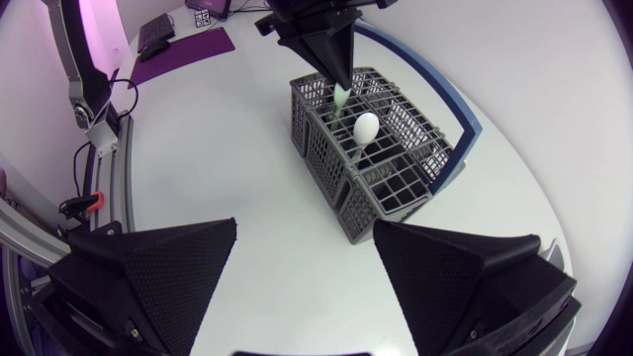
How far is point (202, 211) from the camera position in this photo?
1.001 feet

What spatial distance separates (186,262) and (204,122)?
15.54 inches

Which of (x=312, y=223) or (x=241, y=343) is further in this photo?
(x=312, y=223)

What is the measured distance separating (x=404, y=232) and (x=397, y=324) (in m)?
0.248

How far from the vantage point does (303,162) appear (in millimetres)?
367

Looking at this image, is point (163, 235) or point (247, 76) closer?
point (163, 235)

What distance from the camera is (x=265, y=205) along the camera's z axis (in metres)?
0.319

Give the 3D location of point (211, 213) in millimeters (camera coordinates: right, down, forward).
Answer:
(-142, 68, 305)

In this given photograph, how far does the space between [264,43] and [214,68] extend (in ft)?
0.619

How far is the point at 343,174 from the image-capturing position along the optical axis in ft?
0.794

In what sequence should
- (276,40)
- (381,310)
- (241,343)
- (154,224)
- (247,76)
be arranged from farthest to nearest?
(276,40), (247,76), (154,224), (381,310), (241,343)

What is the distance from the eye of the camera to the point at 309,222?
1.013ft

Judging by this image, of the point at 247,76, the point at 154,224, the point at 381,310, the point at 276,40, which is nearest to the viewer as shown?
the point at 381,310

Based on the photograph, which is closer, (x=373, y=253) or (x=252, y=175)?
(x=373, y=253)

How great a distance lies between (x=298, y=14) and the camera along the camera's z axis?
14.7 cm

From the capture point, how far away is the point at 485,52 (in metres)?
0.431

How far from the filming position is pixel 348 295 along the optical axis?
255mm

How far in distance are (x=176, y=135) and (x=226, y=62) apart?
0.271m

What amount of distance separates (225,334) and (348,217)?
0.737ft

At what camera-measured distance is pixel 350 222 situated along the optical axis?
0.900 feet

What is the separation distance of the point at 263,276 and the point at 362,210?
153 millimetres

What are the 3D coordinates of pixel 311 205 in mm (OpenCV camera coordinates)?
(5, 56, 325)

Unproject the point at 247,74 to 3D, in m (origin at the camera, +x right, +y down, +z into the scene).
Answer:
(-0.145, -0.223, 0.501)
